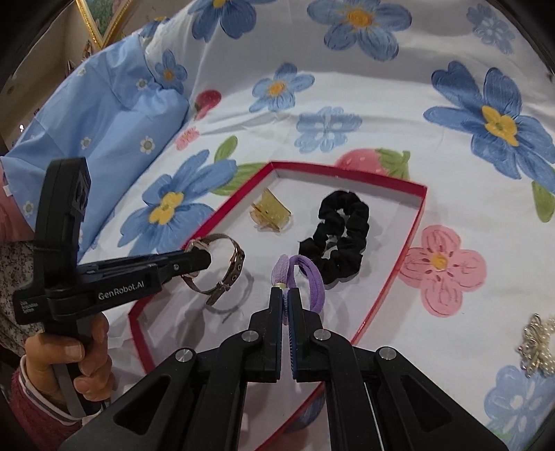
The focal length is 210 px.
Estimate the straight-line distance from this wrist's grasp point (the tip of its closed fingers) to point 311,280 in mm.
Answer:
31

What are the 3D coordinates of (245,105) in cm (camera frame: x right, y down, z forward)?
(-8.0, -29.2, 40.1)

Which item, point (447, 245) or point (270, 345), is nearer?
point (270, 345)

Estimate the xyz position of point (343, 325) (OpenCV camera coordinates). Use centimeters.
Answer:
(4.6, 6.4, 14.3)

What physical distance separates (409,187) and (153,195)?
0.454 meters

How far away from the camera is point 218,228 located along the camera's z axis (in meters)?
0.261

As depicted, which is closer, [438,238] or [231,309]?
[438,238]

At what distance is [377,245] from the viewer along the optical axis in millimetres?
173

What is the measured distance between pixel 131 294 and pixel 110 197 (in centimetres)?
51.6

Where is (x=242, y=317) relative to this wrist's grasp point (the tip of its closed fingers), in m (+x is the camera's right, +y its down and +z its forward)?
(-0.037, 0.035, 0.051)

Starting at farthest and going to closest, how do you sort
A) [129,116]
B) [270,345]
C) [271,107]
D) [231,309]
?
[129,116], [271,107], [231,309], [270,345]

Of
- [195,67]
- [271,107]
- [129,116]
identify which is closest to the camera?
[271,107]

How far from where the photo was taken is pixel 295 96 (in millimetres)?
337

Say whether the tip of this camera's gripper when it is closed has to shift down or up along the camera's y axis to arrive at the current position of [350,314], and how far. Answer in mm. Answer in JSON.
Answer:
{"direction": "down", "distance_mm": 21}

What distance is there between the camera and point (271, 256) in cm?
21.3

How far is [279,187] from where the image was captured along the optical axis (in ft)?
0.909

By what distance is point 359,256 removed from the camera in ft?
0.522

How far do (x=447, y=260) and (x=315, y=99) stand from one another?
33.1 centimetres

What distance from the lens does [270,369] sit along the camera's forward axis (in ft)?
0.218

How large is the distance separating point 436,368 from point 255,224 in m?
0.232

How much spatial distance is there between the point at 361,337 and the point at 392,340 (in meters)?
0.023

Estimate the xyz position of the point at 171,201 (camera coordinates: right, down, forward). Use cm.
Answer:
(-20.1, -6.7, 35.0)

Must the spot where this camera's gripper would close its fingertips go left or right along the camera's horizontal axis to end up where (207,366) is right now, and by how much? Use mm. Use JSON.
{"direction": "left", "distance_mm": 28}

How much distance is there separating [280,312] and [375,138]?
0.844ft

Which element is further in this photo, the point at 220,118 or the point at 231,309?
the point at 220,118

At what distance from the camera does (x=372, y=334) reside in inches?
5.19

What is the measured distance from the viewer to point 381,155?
0.222 metres
